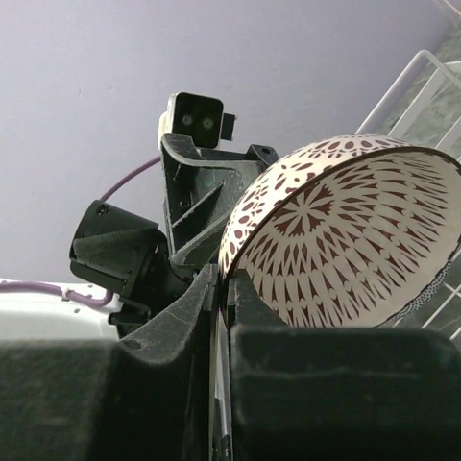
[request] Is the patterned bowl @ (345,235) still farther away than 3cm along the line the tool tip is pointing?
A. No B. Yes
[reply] B
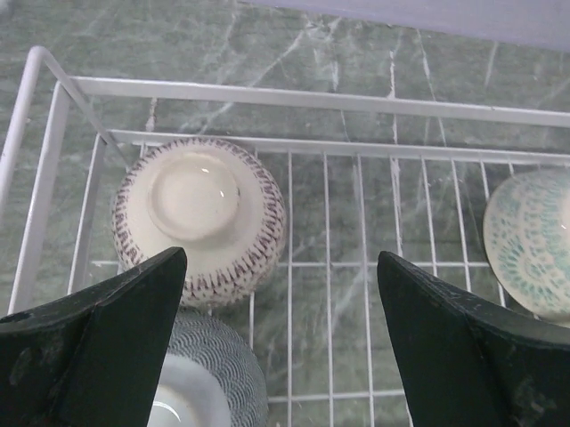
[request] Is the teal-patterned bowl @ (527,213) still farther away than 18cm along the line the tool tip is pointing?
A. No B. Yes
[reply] A
